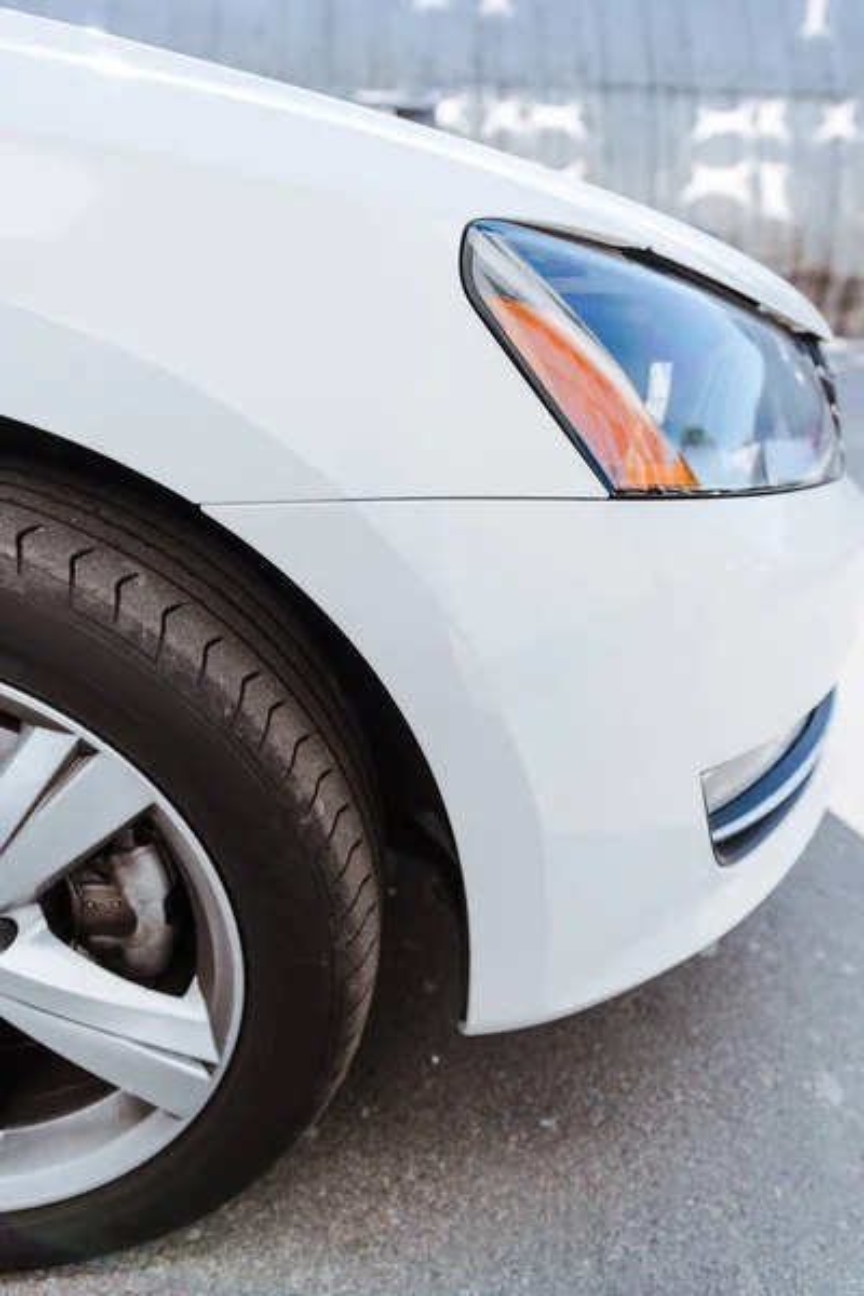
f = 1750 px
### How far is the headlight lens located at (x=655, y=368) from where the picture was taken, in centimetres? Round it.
about 154 cm

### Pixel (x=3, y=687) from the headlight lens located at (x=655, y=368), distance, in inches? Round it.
about 25 in

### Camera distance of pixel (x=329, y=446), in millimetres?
about 1391 mm

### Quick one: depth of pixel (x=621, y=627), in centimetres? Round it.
about 148 cm

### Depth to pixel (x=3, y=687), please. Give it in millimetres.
about 1424 mm

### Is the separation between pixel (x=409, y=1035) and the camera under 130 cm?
no

